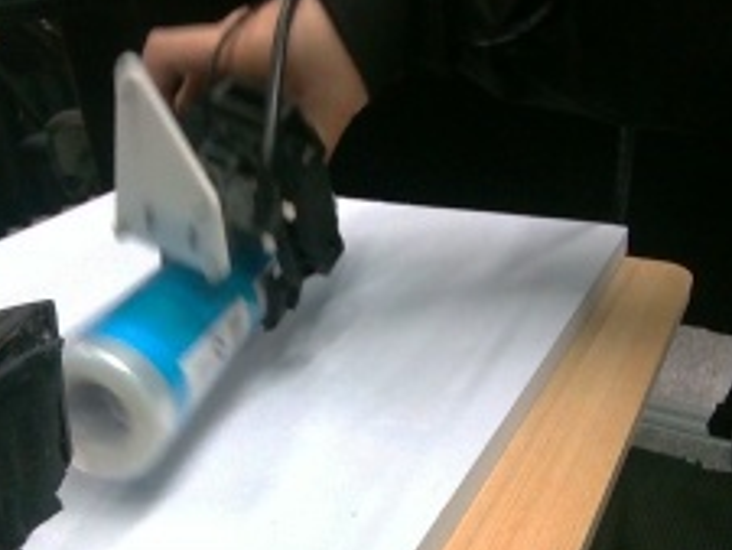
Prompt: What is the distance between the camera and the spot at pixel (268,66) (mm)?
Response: ~328 mm

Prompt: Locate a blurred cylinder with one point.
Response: (148,349)

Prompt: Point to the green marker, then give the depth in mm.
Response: no green marker in this image

